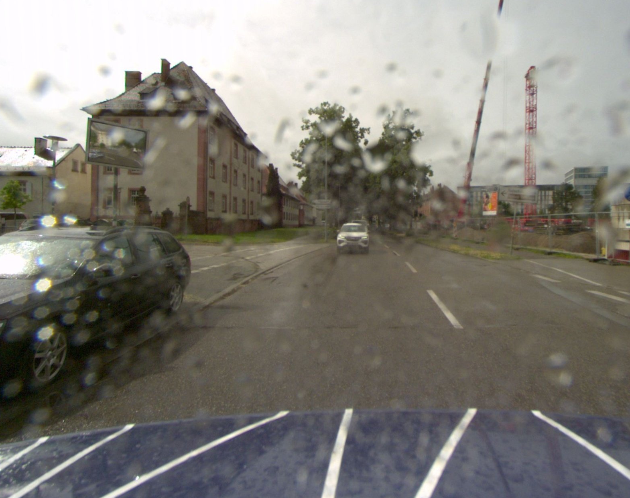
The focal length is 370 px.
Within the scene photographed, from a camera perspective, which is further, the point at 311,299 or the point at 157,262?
the point at 311,299

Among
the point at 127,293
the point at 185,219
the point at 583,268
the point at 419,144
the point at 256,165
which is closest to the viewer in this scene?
the point at 127,293

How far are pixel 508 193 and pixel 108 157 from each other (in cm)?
3556

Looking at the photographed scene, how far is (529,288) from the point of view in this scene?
890cm

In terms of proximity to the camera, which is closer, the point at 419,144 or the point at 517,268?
the point at 517,268

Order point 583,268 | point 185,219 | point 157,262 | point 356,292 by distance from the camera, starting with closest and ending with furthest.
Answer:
1. point 157,262
2. point 356,292
3. point 583,268
4. point 185,219

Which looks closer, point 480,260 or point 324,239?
point 480,260

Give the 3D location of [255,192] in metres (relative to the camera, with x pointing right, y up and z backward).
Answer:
(-8.45, 8.12, -52.90)

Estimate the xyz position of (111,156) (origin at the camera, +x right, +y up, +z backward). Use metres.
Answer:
(-19.14, 8.89, -36.23)

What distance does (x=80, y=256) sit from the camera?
15.4 feet

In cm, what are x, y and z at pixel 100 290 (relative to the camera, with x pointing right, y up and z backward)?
(-240, -46, -441)

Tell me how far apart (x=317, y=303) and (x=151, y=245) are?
3.34 m

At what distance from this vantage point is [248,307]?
7.50m

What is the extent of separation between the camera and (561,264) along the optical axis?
546 inches

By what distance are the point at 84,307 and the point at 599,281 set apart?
12294mm

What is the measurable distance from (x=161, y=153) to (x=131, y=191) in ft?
15.3

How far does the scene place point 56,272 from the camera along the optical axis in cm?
539

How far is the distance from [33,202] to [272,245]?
2731 centimetres

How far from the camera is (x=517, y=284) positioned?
9.62 metres

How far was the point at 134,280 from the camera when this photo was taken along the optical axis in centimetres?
518

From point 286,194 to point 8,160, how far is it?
144 feet

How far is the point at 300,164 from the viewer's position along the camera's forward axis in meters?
33.5

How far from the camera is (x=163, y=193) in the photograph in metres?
35.8
